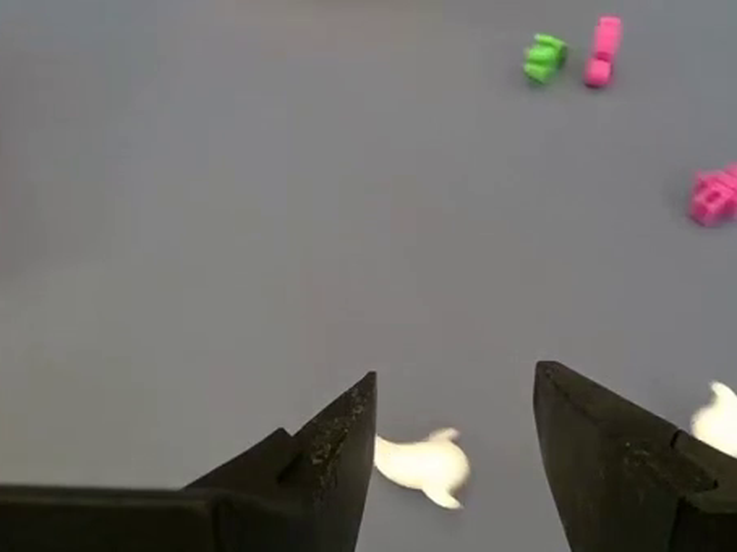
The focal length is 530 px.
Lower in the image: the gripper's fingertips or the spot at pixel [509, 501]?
The spot at pixel [509, 501]
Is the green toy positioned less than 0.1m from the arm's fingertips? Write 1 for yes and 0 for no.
0
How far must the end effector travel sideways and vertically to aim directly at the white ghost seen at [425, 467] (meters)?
Left: 0.002m, down: 0.040m
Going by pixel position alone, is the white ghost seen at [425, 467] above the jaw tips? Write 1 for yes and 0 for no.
0
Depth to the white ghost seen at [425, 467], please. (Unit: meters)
0.147m
